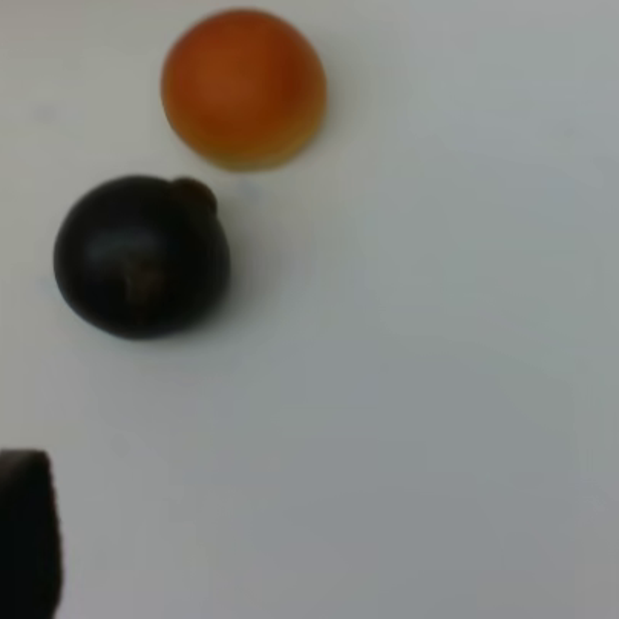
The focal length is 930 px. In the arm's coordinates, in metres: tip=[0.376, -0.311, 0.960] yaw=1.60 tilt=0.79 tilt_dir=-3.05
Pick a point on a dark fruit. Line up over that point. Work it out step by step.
Dark fruit: pixel (141, 250)
Going straight down, the gripper lands at: (412, 583)
Gap right in the picture ~ -0.091 m
Gap up in the picture ~ 0.107 m
Picture right, in the arm's axes = (cos(yaw), sin(yaw)) = (cos(1.60), sin(1.60)) = (-0.029, 1.000)
Picture up, in the arm's axes = (-sin(yaw), cos(yaw)) = (-1.000, -0.029)
Move = gap right * picture right + gap up * picture up = -0.091 * (-0.029, 1.000) + 0.107 * (-1.000, -0.029) = (-0.104, -0.094) m
Target = tip + move = (0.376, -0.311) + (-0.104, -0.094) = (0.272, -0.405) m
Distance to move = sqrt((-0.104)**2 + (-0.094)**2) = 0.140 m
Already lined up (within 0.02 m)? 0.140 >= 0.02, so no
